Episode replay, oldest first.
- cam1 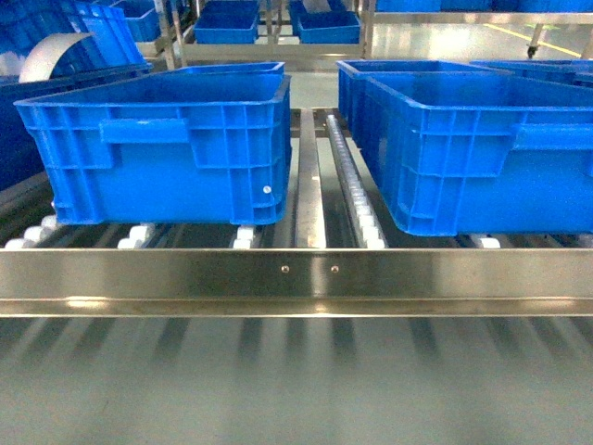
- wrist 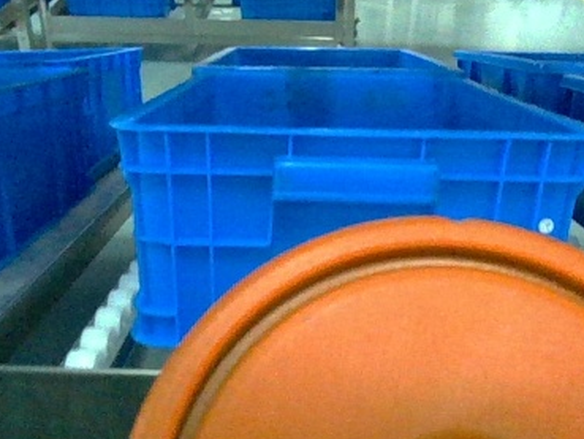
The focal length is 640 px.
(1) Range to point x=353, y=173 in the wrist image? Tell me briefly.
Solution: About 39.9 cm.
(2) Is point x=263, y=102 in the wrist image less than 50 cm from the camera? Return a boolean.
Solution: False
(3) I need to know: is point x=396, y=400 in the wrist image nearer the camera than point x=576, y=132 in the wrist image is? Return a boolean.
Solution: True
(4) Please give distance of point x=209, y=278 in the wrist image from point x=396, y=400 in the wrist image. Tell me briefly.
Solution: About 35.2 cm apart.
